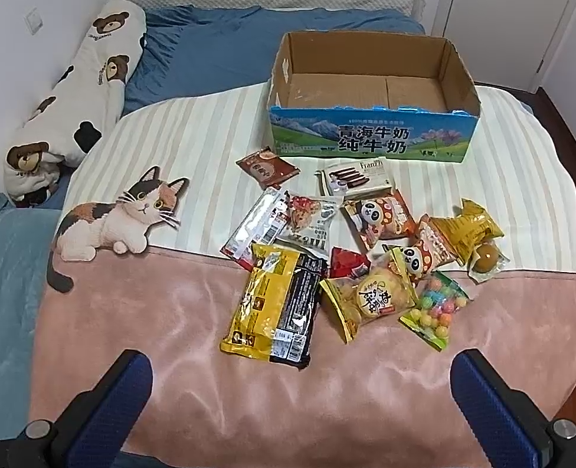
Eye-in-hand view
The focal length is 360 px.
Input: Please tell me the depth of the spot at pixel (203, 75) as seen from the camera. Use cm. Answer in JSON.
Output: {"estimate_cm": 128.9}
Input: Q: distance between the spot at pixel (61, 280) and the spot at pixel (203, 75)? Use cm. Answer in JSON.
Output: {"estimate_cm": 104.8}
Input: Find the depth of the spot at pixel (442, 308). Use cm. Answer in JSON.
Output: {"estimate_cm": 42.8}
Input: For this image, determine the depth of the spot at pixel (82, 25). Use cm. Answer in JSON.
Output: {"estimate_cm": 122.7}
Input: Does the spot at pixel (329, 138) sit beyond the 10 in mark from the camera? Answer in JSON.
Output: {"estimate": true}
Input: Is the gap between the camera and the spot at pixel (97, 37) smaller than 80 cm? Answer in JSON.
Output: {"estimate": false}
